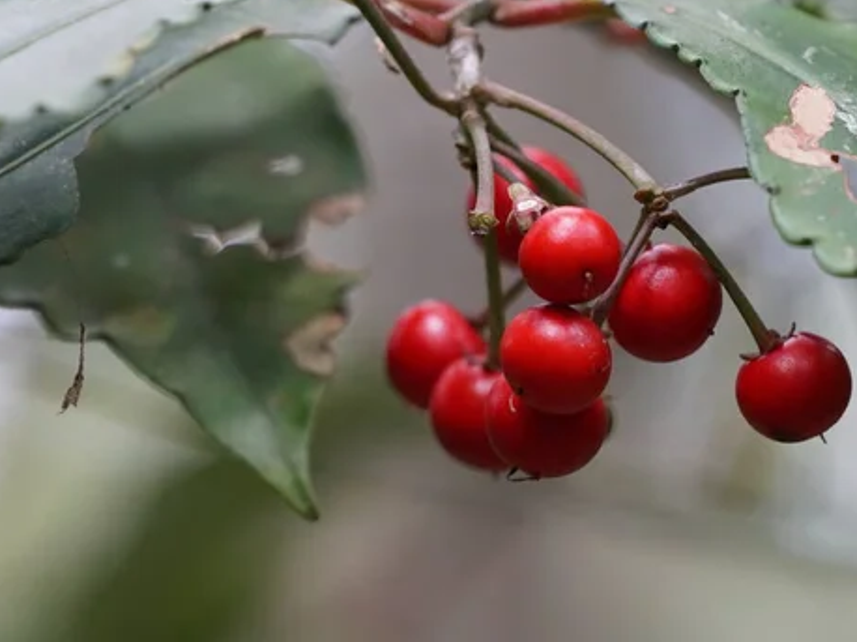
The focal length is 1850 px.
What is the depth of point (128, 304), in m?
0.140
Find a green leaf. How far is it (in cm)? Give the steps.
Position in the image: (191, 285)
Opposite edges: (206, 427), (221, 57)
Size in the image = √((221 − 206)² + (427 − 57)²) = 370 px
True size ≈ 2.9 cm
Depth = focal length × true size / size in the image = 1850 × 2.9 / 370 = 14.5 cm
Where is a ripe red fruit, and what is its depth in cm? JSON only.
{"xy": [543, 435], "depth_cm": 11.8}
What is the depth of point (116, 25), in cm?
10.6
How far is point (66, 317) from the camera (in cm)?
13.9
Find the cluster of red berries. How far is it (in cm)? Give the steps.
Position in the image: (577, 350)
Opposite edges: (390, 343), (839, 350)
Size in the image = √((839 − 390)² + (350 − 343)²) = 449 px
True size ≈ 2.7 cm
Depth = focal length × true size / size in the image = 1850 × 2.7 / 449 = 11.1 cm
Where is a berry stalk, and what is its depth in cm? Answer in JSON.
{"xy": [363, 4], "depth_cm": 11.6}
